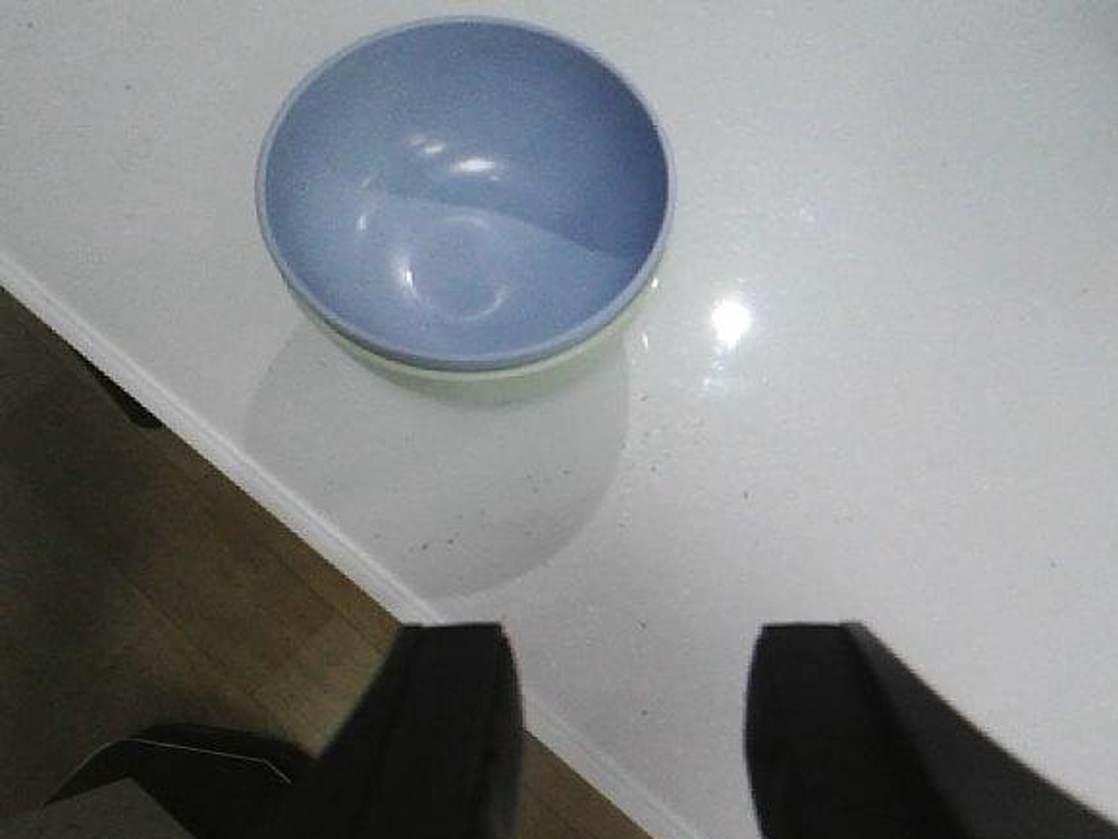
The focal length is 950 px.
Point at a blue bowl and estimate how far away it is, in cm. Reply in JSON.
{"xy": [465, 178], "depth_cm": 36.6}
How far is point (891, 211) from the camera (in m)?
0.402
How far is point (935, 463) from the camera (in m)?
0.352
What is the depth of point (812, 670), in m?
0.100
